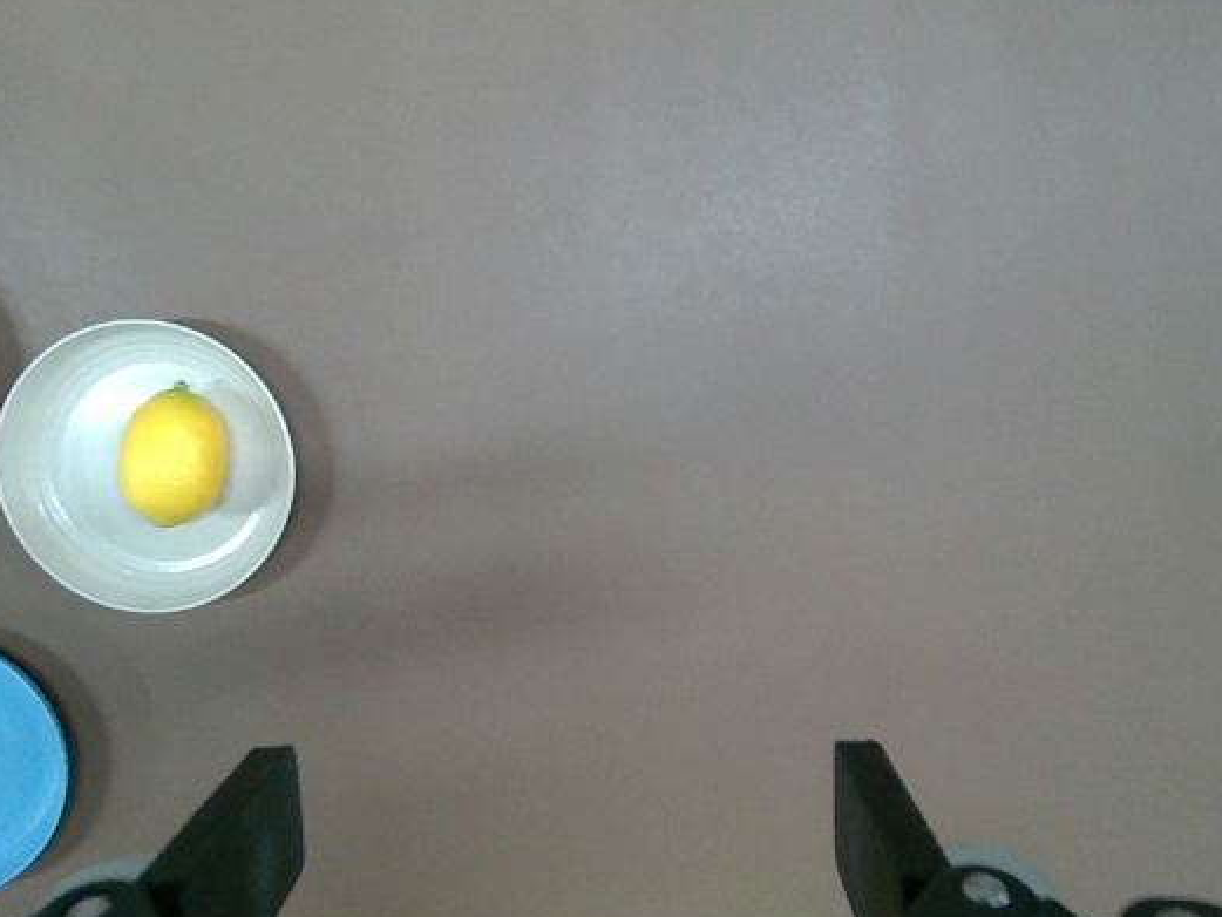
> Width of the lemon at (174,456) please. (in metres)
0.076 metres.
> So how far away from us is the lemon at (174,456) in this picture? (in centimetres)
56.0 centimetres.
